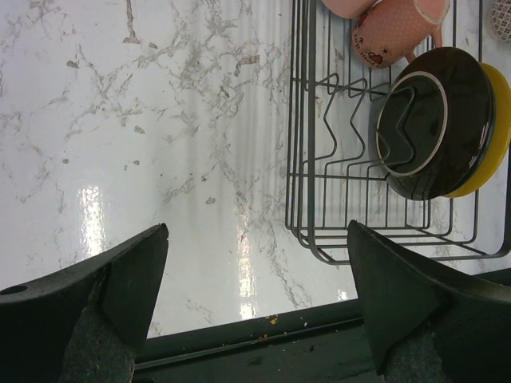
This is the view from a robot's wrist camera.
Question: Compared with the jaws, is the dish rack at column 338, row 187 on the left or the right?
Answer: right

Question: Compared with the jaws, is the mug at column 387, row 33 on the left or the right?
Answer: right

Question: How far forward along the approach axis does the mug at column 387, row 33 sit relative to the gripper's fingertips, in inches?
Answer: about 10.4 in

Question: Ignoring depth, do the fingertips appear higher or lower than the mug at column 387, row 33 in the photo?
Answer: lower

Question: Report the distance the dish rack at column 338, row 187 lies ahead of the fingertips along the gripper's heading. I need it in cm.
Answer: about 17.5 cm

